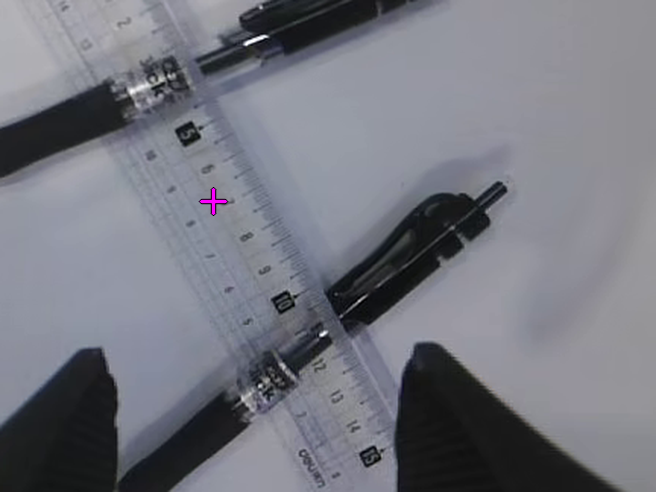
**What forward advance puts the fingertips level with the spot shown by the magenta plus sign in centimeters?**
7.1 centimetres

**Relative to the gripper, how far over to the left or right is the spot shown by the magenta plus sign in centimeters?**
Left by 0.9 centimetres

